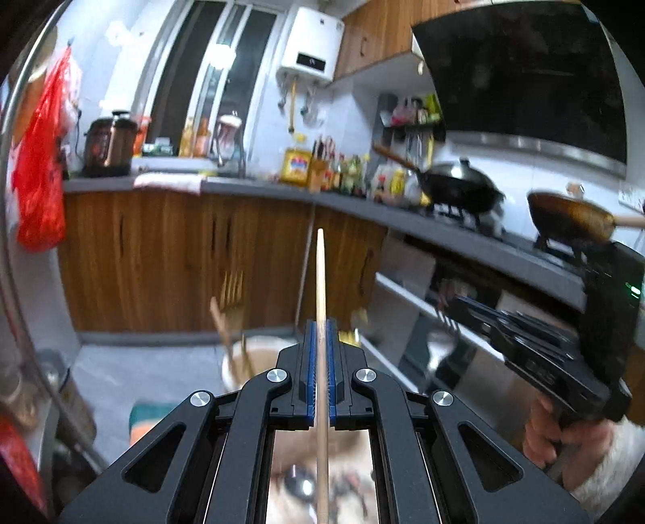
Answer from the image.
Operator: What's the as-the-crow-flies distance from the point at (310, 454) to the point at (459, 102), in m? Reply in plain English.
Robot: The actual distance between the point at (310, 454) and the point at (459, 102) is close to 1.275 meters.
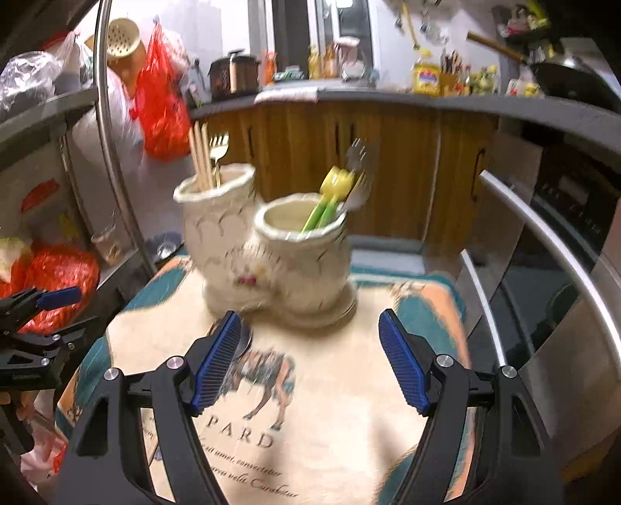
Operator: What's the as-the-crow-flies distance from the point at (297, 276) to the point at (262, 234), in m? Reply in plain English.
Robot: The actual distance between the point at (297, 276) and the point at (262, 234) is close to 0.046 meters.
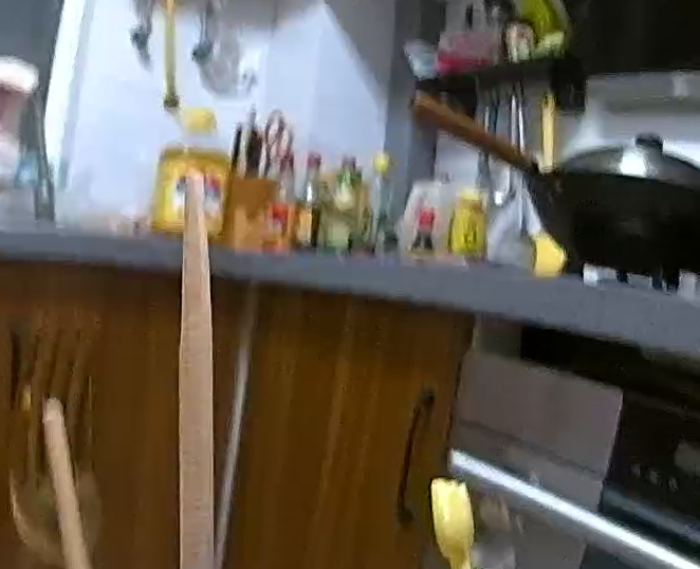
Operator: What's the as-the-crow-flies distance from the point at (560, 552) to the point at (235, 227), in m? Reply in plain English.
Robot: The actual distance between the point at (560, 552) and the point at (235, 227) is close to 1.075 meters.
